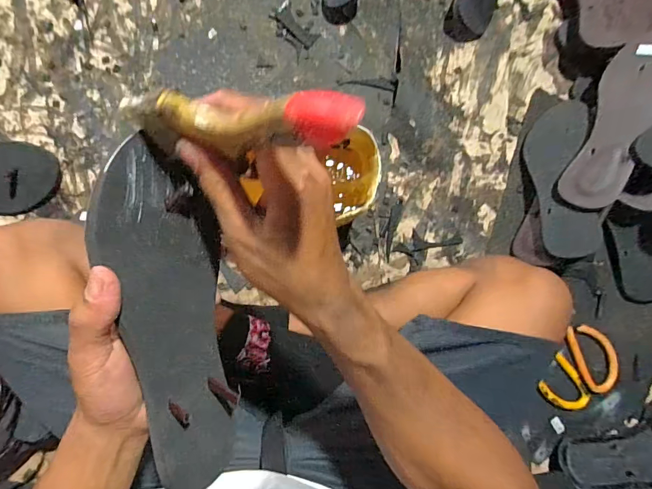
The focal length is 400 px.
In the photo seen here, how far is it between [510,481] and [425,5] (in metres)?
0.65

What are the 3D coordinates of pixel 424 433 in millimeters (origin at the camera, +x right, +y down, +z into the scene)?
(67, 132, 280)

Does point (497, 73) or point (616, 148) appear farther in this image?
point (497, 73)

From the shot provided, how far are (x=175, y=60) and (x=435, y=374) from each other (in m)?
0.56

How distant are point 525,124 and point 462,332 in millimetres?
378

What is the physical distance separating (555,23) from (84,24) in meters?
0.71

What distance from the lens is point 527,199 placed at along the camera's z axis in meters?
0.63

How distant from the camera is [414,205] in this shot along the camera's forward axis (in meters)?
0.63

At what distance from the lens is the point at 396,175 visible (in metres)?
0.63

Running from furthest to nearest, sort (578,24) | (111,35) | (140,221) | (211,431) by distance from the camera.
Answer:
(578,24)
(111,35)
(211,431)
(140,221)

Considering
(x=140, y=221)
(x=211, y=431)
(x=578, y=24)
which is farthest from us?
(x=578, y=24)

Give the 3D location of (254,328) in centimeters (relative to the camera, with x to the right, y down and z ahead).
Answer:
(-8.8, 10.2, 47.1)

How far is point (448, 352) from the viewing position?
0.45 meters

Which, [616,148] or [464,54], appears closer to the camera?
[616,148]

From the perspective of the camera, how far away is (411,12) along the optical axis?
0.65m

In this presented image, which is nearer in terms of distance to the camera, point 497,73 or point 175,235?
point 175,235

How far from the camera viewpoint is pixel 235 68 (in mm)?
602

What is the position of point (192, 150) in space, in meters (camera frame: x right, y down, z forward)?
(-0.080, -0.055, 0.235)

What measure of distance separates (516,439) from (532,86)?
52.5 centimetres

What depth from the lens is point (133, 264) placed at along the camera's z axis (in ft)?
0.78

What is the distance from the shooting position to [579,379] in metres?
0.60

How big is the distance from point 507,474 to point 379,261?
0.35m

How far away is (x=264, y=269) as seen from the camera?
24.4 cm
